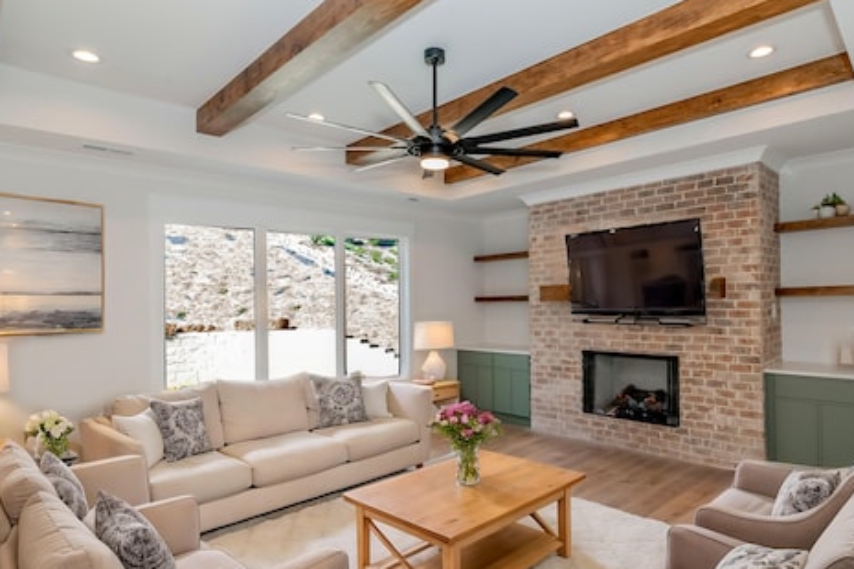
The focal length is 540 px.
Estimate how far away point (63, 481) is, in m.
2.012
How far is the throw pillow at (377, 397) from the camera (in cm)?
462.9
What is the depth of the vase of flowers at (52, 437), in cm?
329.0
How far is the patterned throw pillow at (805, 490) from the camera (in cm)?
209.0
